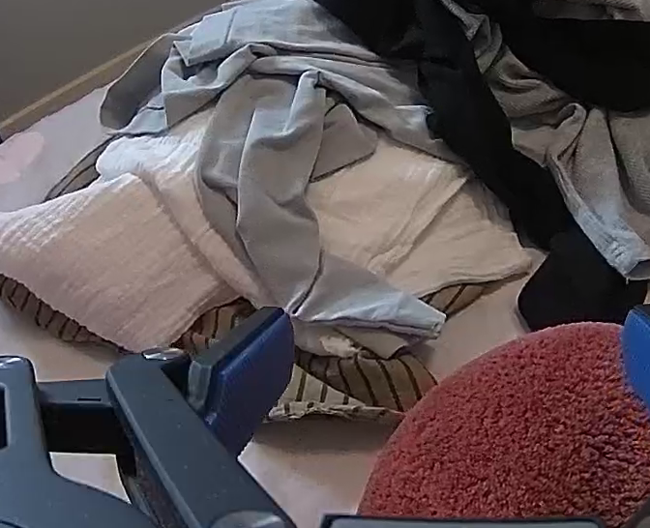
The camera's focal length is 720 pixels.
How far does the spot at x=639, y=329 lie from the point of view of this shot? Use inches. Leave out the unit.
5.0
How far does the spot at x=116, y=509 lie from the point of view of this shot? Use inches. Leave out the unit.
2.7
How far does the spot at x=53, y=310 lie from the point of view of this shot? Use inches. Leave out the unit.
16.8
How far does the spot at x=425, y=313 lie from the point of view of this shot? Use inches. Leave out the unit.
14.9
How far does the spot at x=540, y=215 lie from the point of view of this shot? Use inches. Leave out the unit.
17.1
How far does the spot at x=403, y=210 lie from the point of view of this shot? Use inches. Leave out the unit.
16.6
